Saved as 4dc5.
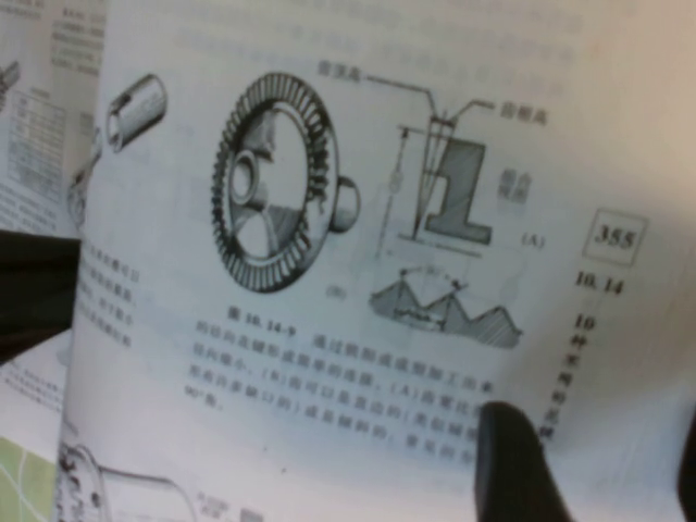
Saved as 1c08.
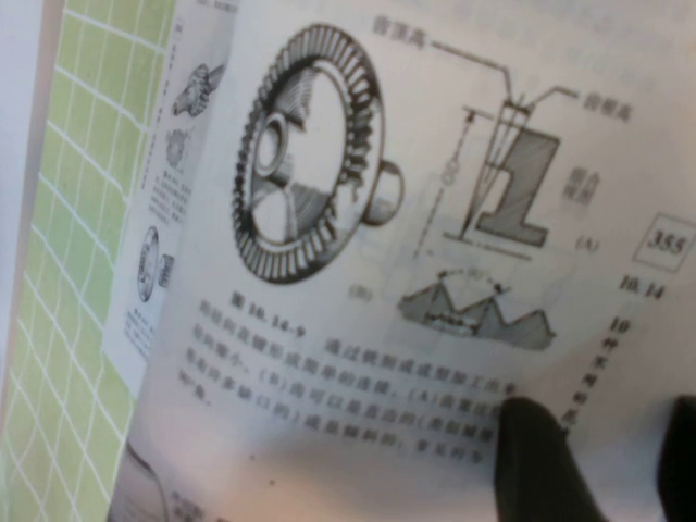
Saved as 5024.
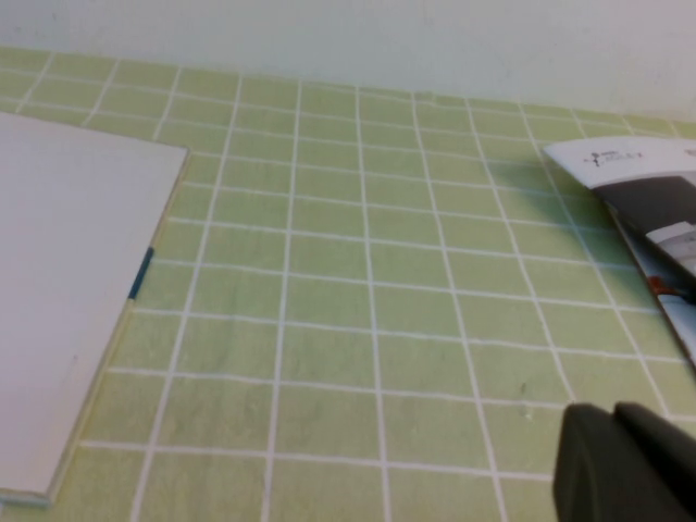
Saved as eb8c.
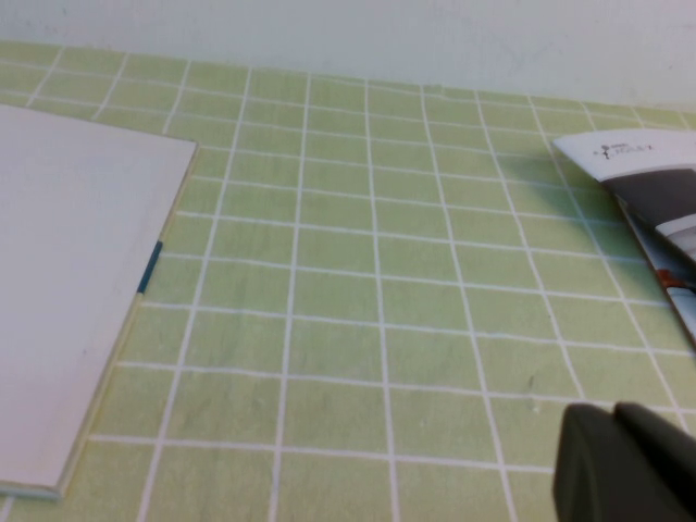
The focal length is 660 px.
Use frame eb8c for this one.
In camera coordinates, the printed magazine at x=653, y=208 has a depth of 0.424 metres.
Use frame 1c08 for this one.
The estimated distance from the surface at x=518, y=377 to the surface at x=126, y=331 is 0.236 metres.
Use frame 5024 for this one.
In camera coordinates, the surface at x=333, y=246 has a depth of 0.389 metres.
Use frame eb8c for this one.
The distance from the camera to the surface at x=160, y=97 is 0.479 metres.
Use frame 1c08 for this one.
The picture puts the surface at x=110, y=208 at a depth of 0.335 metres.
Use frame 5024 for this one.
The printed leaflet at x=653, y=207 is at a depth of 0.435 metres.
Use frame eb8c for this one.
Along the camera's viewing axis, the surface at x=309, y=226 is 0.394 metres out.
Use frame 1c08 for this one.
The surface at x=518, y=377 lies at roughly 0.114 metres from the camera.
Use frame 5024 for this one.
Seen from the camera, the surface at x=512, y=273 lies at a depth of 0.398 metres.
